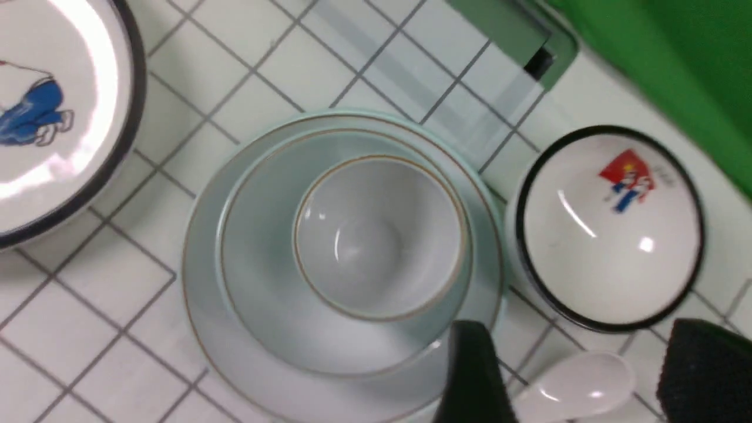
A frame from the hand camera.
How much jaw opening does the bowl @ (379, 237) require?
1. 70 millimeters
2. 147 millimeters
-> 1.
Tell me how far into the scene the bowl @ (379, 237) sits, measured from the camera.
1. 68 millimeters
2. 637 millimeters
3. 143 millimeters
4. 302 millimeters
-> 4.
